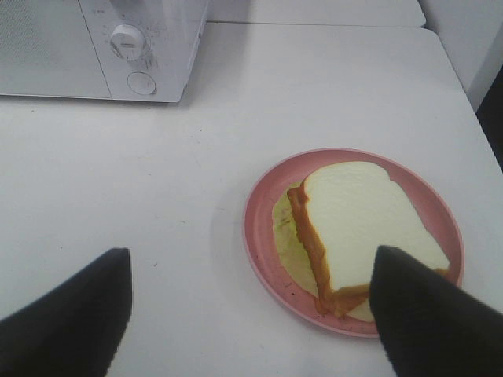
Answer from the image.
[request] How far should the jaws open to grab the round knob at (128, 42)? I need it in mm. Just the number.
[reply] 40
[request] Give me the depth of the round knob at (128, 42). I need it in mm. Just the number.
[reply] 451
